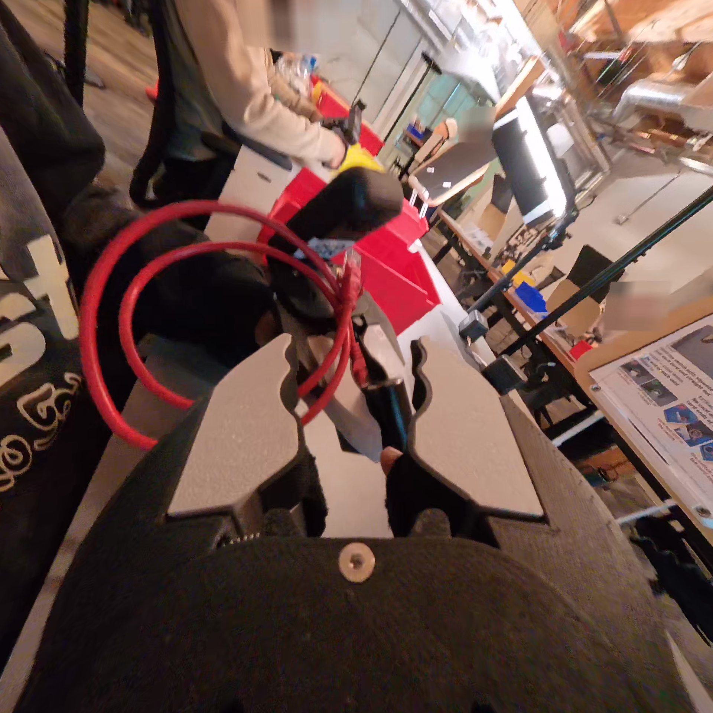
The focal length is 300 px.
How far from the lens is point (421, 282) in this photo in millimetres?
576

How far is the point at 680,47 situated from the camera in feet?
11.164

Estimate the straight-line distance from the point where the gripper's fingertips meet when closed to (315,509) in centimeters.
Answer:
17.6

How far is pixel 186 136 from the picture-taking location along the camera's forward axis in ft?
2.781

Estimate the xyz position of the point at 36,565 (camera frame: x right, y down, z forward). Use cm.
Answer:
(-16.3, 10.6, 15.2)

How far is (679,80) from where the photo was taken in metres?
3.653

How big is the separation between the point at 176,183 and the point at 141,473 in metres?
1.157

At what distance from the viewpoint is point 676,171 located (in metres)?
4.062

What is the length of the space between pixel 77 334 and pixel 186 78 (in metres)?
0.885

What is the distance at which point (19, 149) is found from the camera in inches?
7.96

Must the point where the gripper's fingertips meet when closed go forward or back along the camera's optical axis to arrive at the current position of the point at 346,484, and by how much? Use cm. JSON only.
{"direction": "forward", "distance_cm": 14.3}

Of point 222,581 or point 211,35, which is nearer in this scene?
point 222,581

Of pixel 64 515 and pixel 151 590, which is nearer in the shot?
pixel 151 590

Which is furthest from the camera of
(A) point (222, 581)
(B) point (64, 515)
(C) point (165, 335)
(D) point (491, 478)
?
(C) point (165, 335)

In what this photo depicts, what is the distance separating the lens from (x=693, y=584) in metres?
1.155

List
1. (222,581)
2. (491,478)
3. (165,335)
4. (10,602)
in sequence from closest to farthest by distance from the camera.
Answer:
(222,581), (491,478), (10,602), (165,335)

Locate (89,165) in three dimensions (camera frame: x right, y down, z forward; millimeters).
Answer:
(-225, -161, 252)

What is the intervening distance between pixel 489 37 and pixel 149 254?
668.2 centimetres

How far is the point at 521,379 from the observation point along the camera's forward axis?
25.54 inches

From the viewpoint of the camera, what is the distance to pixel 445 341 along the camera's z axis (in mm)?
694

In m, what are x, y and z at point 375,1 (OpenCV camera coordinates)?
(0.304, -5.533, 4.664)

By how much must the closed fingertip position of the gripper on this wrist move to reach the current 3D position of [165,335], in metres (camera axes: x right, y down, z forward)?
(-0.182, -0.011, 0.140)

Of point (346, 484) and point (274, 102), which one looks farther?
point (274, 102)

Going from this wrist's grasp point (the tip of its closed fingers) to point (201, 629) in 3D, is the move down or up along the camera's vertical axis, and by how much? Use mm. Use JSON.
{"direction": "down", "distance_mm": 47}

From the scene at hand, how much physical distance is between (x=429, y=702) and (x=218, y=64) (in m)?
0.963

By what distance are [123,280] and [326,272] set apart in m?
0.188

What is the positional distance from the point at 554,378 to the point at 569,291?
0.569 meters
